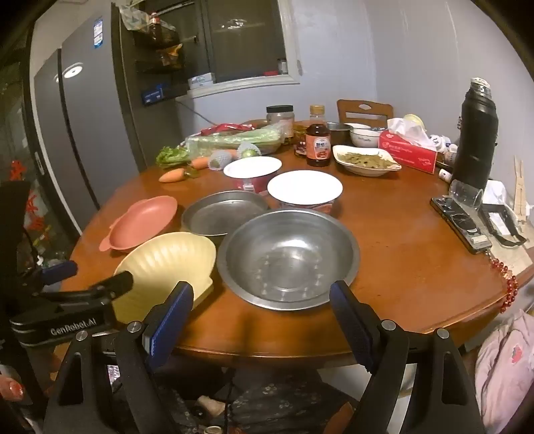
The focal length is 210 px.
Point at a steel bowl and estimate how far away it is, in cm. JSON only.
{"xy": [287, 257], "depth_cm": 25.2}
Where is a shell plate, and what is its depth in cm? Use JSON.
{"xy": [167, 264], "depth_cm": 25.2}
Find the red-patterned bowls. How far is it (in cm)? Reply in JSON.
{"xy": [252, 167], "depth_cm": 39.4}
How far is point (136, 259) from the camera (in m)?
0.245
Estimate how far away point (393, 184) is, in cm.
38.5
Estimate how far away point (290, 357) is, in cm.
15.8
